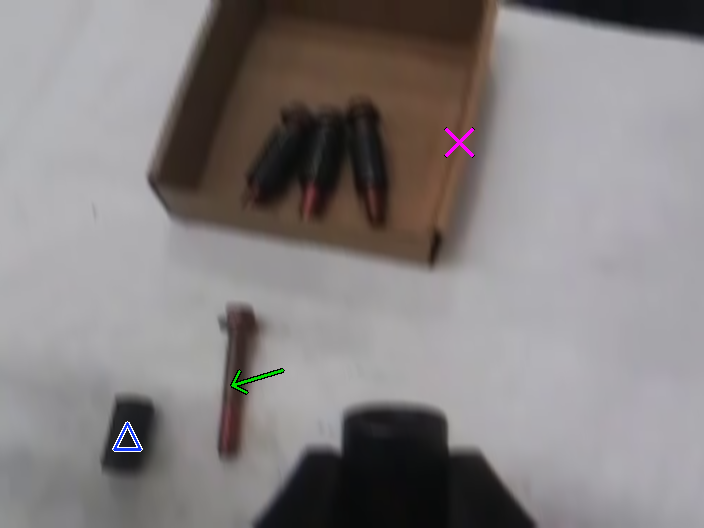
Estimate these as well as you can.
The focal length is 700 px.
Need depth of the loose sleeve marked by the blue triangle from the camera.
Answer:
Somewhere near 33.3 cm.
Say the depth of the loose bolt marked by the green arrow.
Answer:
34.8 cm from the camera.
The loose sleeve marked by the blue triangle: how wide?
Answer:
1.8 cm, roughly.
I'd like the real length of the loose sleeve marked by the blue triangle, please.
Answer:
About 3.5 cm.
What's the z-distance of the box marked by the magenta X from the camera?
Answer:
It's 36.2 cm away.
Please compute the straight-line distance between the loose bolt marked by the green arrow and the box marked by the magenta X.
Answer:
approx 17.0 cm
